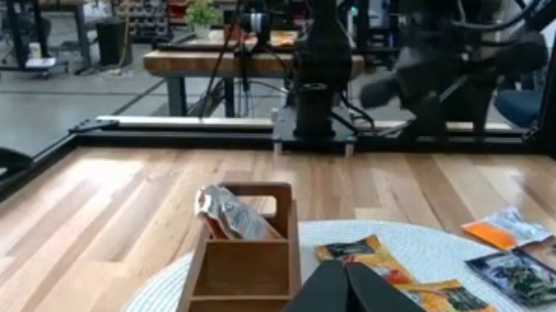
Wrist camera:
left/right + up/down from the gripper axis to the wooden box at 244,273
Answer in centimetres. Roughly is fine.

Move the gripper 6 cm left and 13 cm down.

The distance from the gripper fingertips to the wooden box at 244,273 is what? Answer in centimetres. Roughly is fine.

Around 28 cm to the wooden box at 244,273.

